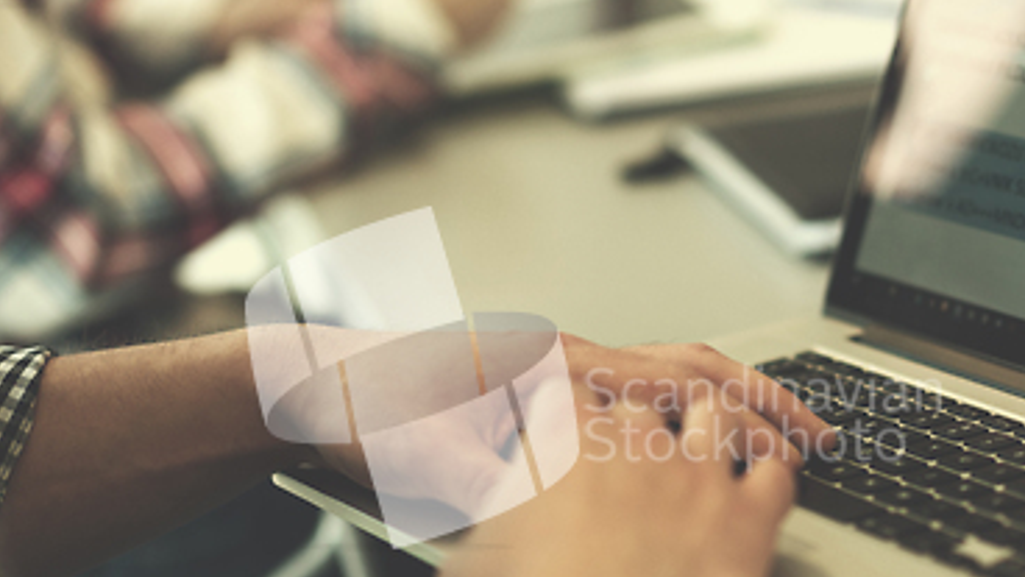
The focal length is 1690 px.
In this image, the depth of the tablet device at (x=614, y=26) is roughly 42.8 in.
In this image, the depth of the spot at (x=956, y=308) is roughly 26.3 in.
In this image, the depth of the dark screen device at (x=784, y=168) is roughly 34.0 in.
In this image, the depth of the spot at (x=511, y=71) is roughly 40.9 in.
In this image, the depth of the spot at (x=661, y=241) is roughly 32.7 in.
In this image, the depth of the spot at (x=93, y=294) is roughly 35.5 in.
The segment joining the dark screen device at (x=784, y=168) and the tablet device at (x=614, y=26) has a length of 10.5 in.
